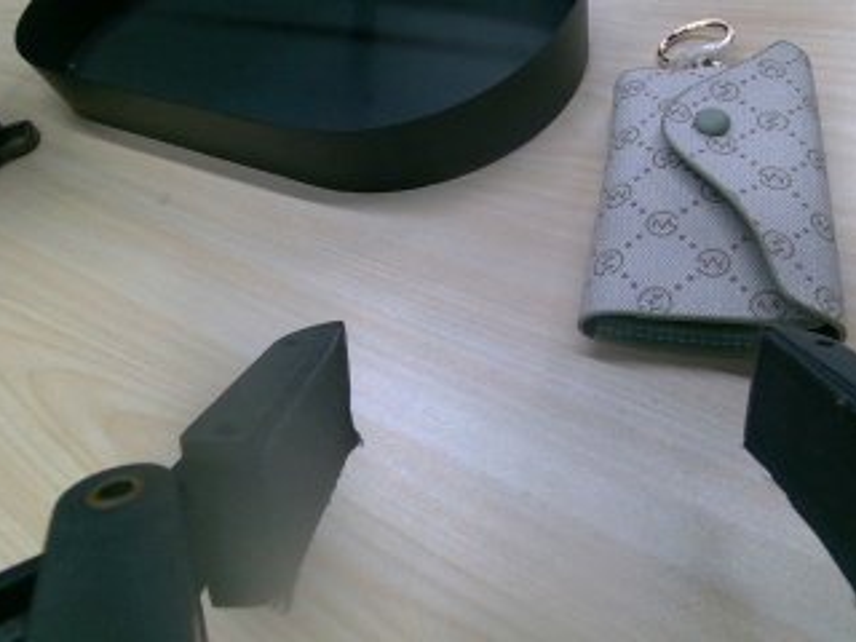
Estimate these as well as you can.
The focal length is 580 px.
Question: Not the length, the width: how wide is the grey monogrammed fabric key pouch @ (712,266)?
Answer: 6.2 centimeters

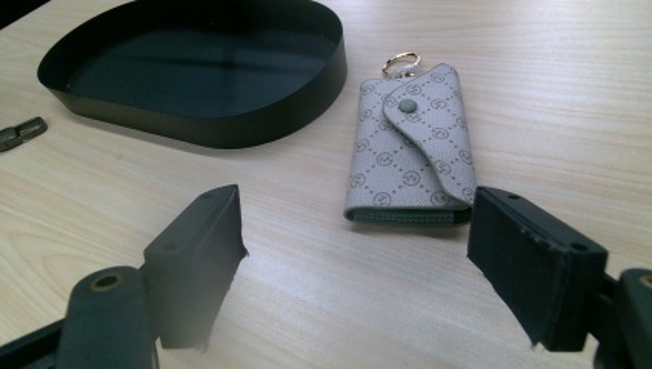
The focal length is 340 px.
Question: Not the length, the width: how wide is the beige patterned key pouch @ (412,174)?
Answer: 5.9 centimeters

